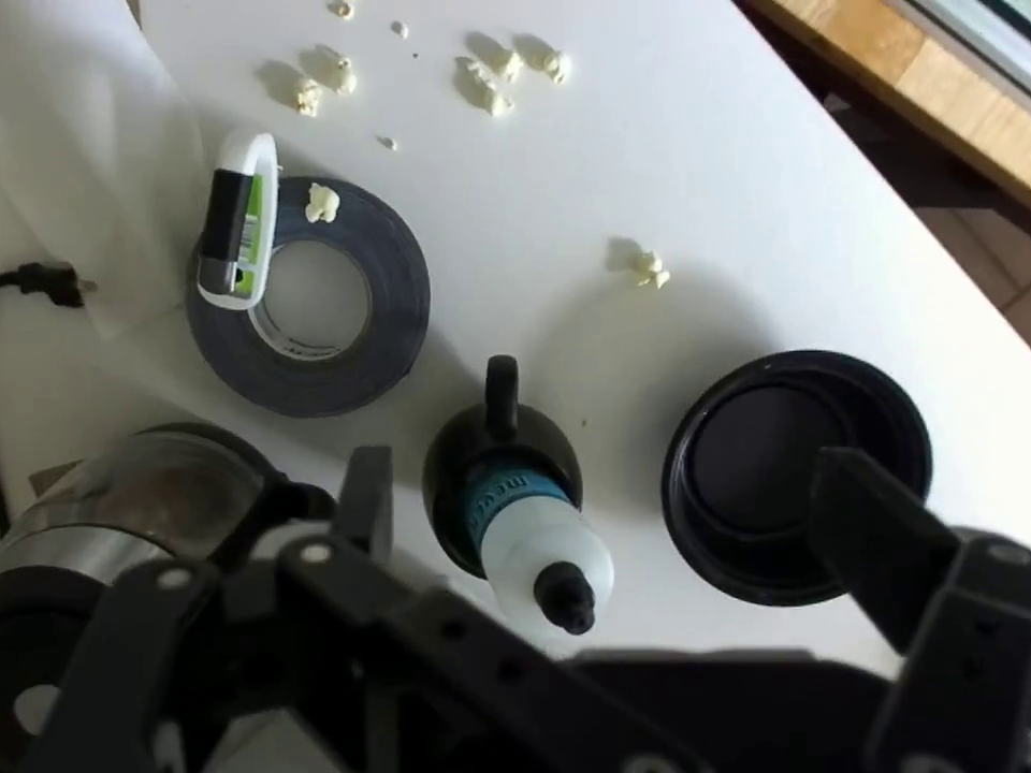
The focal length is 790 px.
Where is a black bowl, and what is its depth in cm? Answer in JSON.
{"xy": [756, 463], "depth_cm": 57.1}
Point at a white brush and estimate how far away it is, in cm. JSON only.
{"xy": [264, 204], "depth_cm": 45.0}
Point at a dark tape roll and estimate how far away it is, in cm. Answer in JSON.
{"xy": [391, 305], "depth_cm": 50.0}
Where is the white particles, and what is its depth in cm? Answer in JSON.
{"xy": [499, 98], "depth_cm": 50.9}
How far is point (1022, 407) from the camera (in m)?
0.565
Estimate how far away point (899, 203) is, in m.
0.531
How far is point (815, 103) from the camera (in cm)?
51.8
